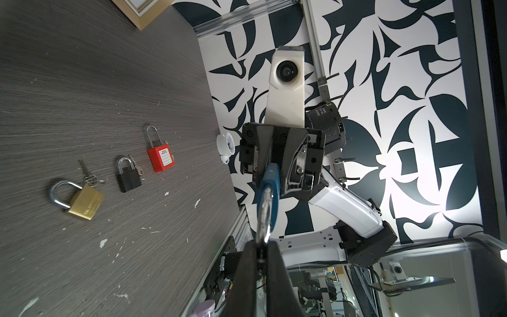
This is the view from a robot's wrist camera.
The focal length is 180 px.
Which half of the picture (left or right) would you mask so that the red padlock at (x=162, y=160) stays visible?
right
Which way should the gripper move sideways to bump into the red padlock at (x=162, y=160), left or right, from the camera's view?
left
